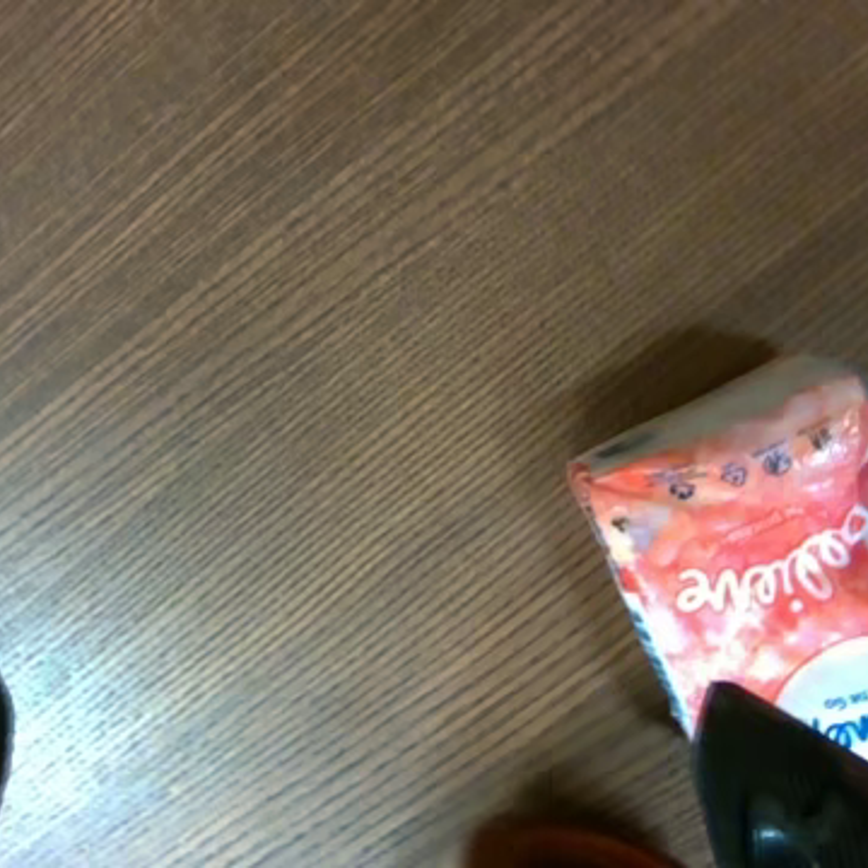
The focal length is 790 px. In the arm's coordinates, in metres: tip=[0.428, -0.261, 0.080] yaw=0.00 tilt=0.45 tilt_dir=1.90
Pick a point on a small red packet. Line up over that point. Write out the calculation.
Small red packet: pixel (801, 570)
Spot straight below the gripper: (413, 575)
Error right in the picture ≈ 0.074 m
Error up in the picture ≈ 0.009 m
Picture right, in the arm's axes = (cos(yaw), sin(yaw)) = (cos(0.00), sin(0.00)) = (1.000, 0.000)
Picture up, in the arm's axes = (-sin(yaw), cos(yaw)) = (0.000, 1.000)
Move = error right * picture right + error up * picture up = 0.074 * (1.000, 0.000) + 0.009 * (0.000, 1.000) = (0.074, 0.009) m
Target = tip + move = (0.428, -0.261) + (0.074, 0.009) = (0.502, -0.252) m
Distance to move = sqrt(0.074^2 + 0.009^2) = 0.075 m
Already lined up (within 0.02 m)? 0.075 >= 0.02, so no
